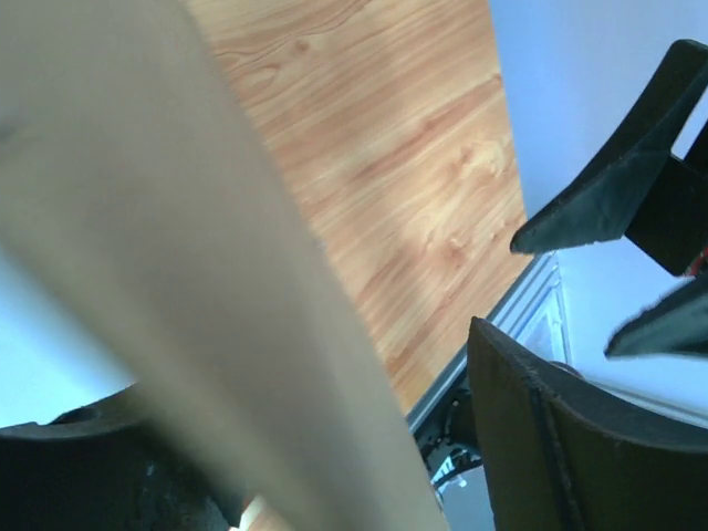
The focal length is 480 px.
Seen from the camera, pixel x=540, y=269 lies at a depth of 69 centimeters.
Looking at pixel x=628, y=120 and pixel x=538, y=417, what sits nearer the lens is pixel x=538, y=417.
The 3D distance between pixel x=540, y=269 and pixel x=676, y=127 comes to 49 centimeters.
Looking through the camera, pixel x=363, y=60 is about 39 centimeters away.
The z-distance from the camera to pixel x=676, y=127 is 22 centimeters.
